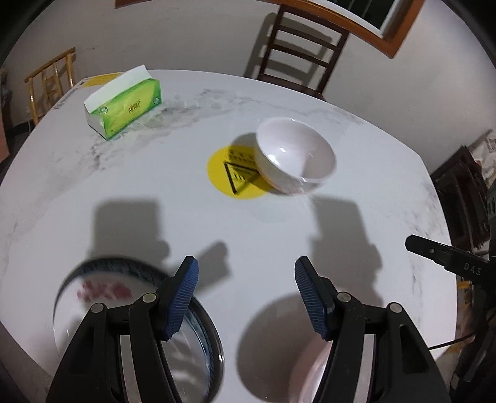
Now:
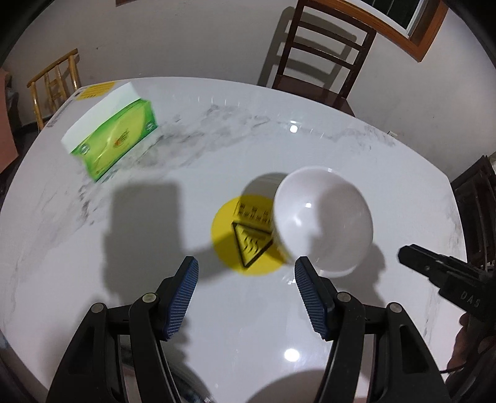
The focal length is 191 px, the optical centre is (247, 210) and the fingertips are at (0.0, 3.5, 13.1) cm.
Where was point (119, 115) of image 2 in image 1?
[134, 88]
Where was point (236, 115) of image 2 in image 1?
[225, 96]
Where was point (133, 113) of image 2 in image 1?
[145, 88]
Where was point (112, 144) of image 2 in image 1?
[127, 109]
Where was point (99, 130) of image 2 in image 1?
[117, 98]
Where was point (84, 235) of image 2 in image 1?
[94, 179]
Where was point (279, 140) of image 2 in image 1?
[260, 113]
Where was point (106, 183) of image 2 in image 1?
[118, 140]
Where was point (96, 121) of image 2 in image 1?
[114, 91]
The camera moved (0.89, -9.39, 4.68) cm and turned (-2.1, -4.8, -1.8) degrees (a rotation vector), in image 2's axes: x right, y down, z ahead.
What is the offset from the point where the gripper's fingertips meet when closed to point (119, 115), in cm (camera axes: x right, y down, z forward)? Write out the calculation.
Match in image 1: (134, 88)
Lens distortion: too large to triangulate
Depth by eye ≈ 19.3 cm
Right of the camera ≈ -17.5 cm
Down from the camera ≈ -13.0 cm
From the fingertips = (right, down, depth) − fingertips = (-17.5, -13.0, 19.3) − (0.0, 3.5, 13.1) = (-17.5, -16.5, 6.2) cm
Would the fingertips close on that exact spot? no
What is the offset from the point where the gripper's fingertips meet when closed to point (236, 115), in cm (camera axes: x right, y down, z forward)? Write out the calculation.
Match in image 1: (225, 96)
Lens distortion: too large to triangulate
Depth by eye ≈ 29.9 cm
Right of the camera ≈ -1.8 cm
Down from the camera ≈ -16.4 cm
From the fingertips = (right, down, depth) − fingertips = (-1.8, -16.4, 29.9) − (0.0, 3.5, 13.1) = (-1.8, -19.9, 16.8) cm
Would the fingertips close on that exact spot? no
